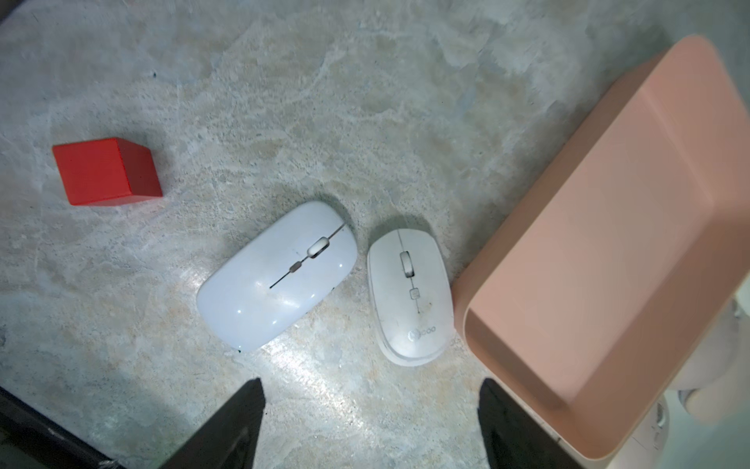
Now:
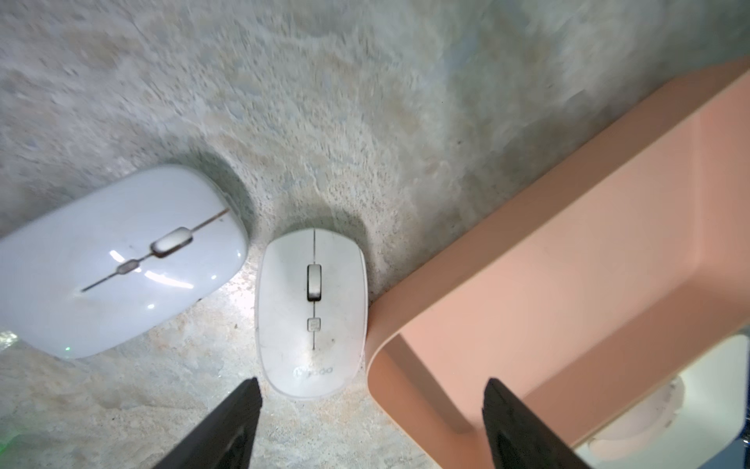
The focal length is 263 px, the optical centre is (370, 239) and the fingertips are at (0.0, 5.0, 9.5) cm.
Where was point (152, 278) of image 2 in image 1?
[309, 273]
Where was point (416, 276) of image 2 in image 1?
[478, 258]
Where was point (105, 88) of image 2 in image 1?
[269, 168]
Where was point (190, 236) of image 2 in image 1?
[327, 242]
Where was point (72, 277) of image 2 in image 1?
[263, 280]
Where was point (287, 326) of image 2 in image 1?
[396, 299]
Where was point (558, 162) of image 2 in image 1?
[558, 150]
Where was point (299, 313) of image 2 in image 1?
[402, 288]
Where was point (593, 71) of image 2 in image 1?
[559, 87]
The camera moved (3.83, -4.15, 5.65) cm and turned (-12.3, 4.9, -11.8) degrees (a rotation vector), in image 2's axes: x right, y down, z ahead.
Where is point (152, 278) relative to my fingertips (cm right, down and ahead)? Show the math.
Same point in image 1: (309, 273)
Lens distortion: small
Without the rotation = (309, 273) rotated by (12.3, -4.9, 11.8) degrees = (285, 201)
Parallax in x = 285 − 152 = 133 px
Pixels from centre = 285 − 370 = -85 px
Depth = (focal length × move right − pixels from centre × move ahead) ÷ parallax = (263 × 3.83 − (-85) × 5.65) ÷ 133 = (1007.29 − (-480.25)) ÷ 133 = 1487.54 ÷ 133 = 11.2 cm
Right of the camera = (x − centre x) × depth ÷ focal length = (152 − 370) × 11.2 ÷ 263 = -9.3 cm
Down from the camera = (y − centre y) × depth ÷ focal length = (278 − 239) × 11.2 ÷ 263 = 1.7 cm
Offset = (right, down, depth) − fingertips = (-9.3, 1.7, 11.2) − (0.0, 5.0, 9.5) = (-9.3, -3.3, 1.7) cm
If I closed now, would that point be between the fingertips? no
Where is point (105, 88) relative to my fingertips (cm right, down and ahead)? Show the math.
Same point in image 1: (269, 168)
Lens distortion: small
Without the rotation = (269, 168) rotated by (12.3, -4.9, 11.8) degrees = (256, 74)
Parallax in x = 256 − 105 = 151 px
Pixels from centre = 256 − 370 = -114 px
Depth = (focal length × move right − pixels from centre × move ahead) ÷ parallax = (263 × 3.83 − (-114) × 5.65) ÷ 151 = (1007.29 − (-644.1)) ÷ 151 = 1651.39 ÷ 151 = 10.9 cm
Right of the camera ≈ -11.0 cm
Down from the camera ≈ -5.9 cm
Offset = (right, down, depth) − fingertips = (-11.0, -5.9, 10.9) − (0.0, 5.0, 9.5) = (-11.0, -10.9, 1.4) cm
If I closed now, would that point be between the fingertips? no
